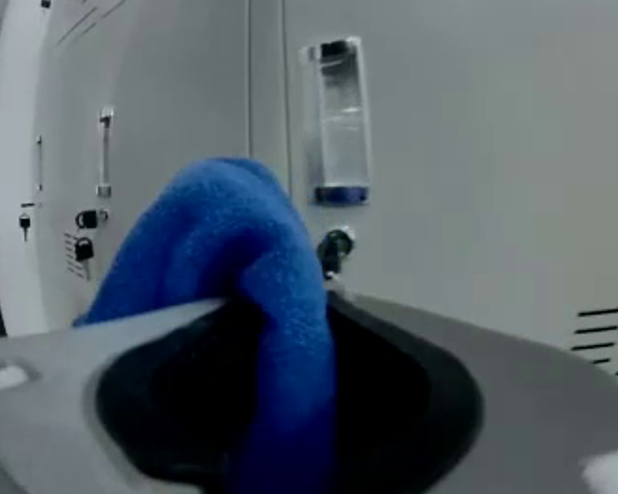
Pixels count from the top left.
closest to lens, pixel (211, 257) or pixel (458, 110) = pixel (211, 257)
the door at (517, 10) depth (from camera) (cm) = 10.1
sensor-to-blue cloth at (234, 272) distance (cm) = 10.0
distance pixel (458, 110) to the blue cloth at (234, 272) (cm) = 13.8
